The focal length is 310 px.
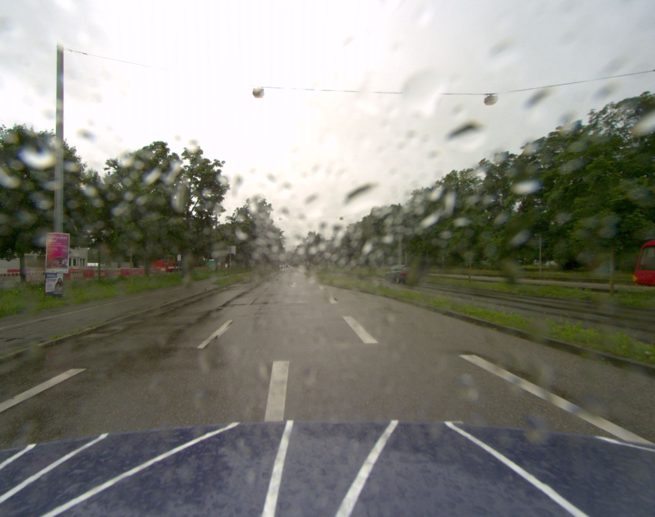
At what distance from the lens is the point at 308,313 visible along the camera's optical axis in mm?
10280

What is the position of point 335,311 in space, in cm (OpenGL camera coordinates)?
(20, -183, -1067)

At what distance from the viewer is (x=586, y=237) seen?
1494 cm

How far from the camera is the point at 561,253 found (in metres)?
35.8

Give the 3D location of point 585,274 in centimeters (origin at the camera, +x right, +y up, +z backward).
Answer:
(2421, -163, -3290)

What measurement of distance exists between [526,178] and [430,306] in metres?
43.3

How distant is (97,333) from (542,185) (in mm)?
48861

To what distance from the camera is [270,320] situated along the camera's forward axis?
8.95 metres

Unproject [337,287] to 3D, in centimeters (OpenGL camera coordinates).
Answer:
(43, -188, -1998)

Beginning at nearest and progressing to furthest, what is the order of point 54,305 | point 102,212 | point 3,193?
1. point 54,305
2. point 3,193
3. point 102,212

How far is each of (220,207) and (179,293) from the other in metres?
14.8

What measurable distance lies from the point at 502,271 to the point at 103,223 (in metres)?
45.5

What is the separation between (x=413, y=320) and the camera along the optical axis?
29.4 ft

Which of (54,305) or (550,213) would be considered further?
(550,213)

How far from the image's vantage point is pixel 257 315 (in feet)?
32.6

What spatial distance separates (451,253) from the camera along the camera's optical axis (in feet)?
202

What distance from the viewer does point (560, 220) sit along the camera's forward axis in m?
35.6

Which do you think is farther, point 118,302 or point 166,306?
point 118,302

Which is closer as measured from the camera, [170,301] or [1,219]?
[170,301]

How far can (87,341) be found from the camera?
678cm

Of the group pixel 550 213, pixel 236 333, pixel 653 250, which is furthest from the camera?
pixel 550 213

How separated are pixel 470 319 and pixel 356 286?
1035cm

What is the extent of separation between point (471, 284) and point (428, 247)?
1621 inches
